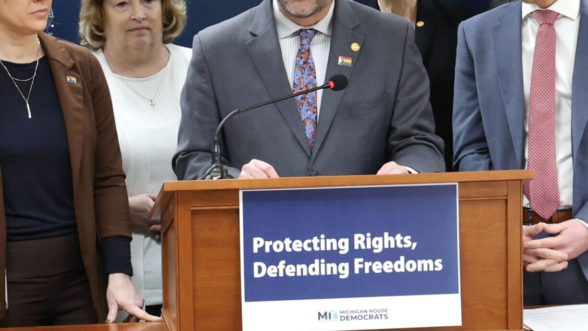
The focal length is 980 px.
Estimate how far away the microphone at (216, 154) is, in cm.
219.5
